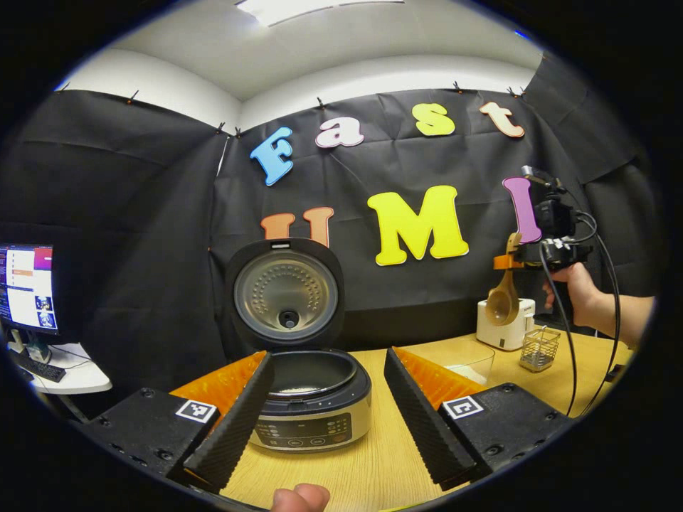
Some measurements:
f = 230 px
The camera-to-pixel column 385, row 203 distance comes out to 76.3 centimeters.
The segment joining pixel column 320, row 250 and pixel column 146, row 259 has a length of 78.0 centimeters.
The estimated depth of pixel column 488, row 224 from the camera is 65.7 centimeters.
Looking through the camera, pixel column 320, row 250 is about 36.5 centimeters away.
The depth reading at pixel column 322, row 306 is 40.7 centimeters.
